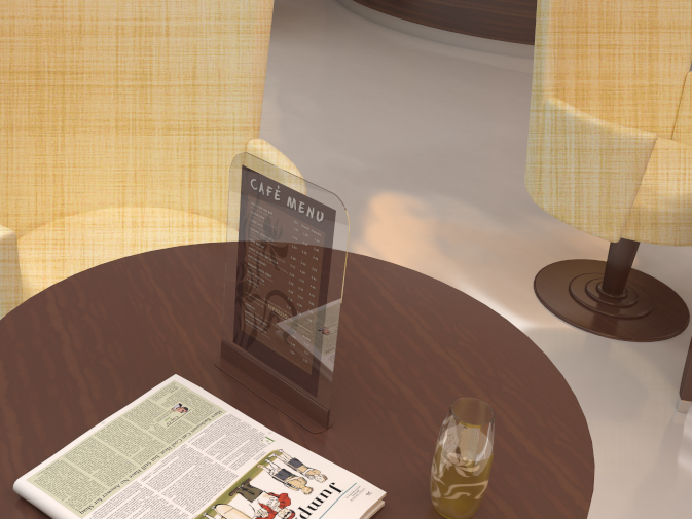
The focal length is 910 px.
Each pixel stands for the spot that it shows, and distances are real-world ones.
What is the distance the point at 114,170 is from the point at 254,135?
1.16 feet

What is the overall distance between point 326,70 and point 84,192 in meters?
2.79

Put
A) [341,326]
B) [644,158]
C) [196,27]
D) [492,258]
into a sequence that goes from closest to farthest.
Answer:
[341,326], [196,27], [644,158], [492,258]

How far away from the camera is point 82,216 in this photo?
2116mm

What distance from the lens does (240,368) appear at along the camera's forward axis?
1.31m

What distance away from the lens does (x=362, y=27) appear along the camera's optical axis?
5.56 metres

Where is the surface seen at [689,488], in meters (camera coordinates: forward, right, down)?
(2.22, 0.80, 0.54)

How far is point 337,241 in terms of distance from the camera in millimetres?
1093

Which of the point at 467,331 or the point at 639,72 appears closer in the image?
the point at 467,331

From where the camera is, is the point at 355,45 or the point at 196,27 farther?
the point at 355,45

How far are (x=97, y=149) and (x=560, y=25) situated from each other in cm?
127

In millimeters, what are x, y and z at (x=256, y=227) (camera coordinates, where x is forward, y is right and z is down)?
(1187, -117, -42)

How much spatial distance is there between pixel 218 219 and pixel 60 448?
1096 millimetres

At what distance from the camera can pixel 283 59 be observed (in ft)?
15.9

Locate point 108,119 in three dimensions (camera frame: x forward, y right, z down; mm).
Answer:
(2091, -555, -326)

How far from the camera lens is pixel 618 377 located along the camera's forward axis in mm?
2587

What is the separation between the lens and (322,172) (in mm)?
3603

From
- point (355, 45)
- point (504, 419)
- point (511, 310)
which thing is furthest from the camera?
point (355, 45)

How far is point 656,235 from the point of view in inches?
99.6

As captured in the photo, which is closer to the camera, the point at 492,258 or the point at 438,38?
the point at 492,258

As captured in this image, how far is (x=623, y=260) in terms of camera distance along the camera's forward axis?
9.34ft

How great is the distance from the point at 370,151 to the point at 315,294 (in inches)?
108

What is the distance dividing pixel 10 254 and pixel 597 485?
143 cm
